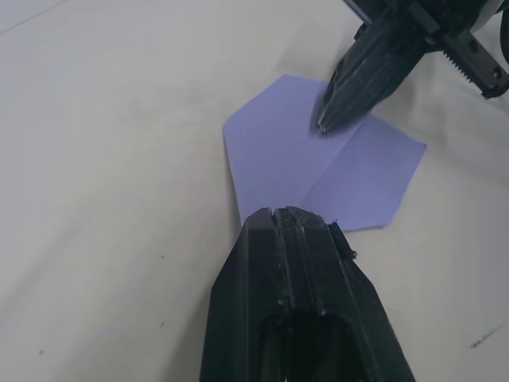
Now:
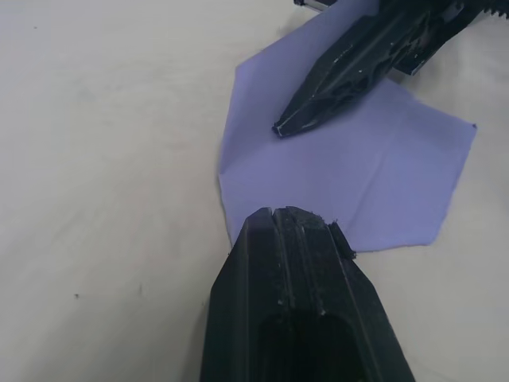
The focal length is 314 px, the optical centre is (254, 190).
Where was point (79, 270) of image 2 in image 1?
[151, 241]
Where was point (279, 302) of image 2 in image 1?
on the gripper
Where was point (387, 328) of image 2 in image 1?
on the gripper
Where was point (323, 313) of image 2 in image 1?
on the gripper
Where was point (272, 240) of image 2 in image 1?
on the gripper
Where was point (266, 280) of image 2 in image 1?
on the gripper
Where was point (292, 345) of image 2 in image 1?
on the gripper
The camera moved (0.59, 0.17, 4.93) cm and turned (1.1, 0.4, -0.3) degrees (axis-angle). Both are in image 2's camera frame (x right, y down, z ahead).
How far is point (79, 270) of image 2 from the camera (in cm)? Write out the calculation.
In image 1: (151, 241)
Lens distortion: small
Corrected for the turn = (151, 241) rotated by (-1.1, -0.4, 0.3) degrees = (148, 247)
Shift in x = 148 - 79 = 69 px
Pixels from centre = 148 - 254 = -106 px
Depth = (focal length · move right - pixels from centre · move ahead) / shift = (314 · 0.59 - (-106) · 4.93) / 69 = (185.26 - (-522.58)) / 69 = 707.84 / 69 = 10.3 cm
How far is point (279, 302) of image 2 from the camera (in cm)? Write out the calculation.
In image 1: it moves with the camera, so can't triangulate
Estimated depth ≈ 5.7 cm
